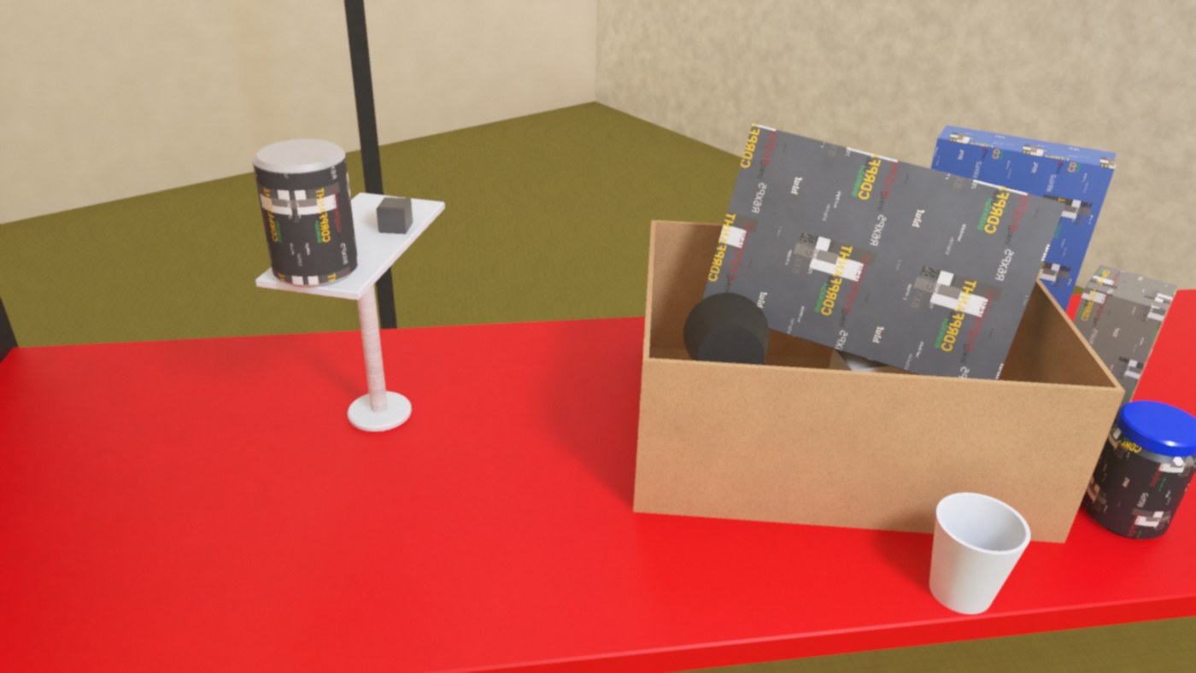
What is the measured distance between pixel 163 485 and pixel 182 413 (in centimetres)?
12.0

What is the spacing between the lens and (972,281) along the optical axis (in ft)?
2.874

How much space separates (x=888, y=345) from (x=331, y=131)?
12.156 feet

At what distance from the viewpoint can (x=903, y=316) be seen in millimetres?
901

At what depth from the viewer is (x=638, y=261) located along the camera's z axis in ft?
10.874

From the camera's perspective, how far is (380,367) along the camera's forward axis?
3.062ft

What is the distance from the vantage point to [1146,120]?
290.4 centimetres

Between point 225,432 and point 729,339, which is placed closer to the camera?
point 729,339

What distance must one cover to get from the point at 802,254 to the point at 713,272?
9.4cm

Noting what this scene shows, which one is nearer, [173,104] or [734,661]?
[734,661]

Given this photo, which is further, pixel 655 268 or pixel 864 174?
pixel 655 268

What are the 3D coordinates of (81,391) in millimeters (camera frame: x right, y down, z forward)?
(-573, 61, 990)

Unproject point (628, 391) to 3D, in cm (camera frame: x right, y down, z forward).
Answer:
(3.5, 6.3, 102.0)

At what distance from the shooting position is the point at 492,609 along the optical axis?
0.740 metres

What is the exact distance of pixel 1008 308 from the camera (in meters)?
0.871

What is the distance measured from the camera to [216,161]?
3.867 m

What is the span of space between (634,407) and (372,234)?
0.339 meters
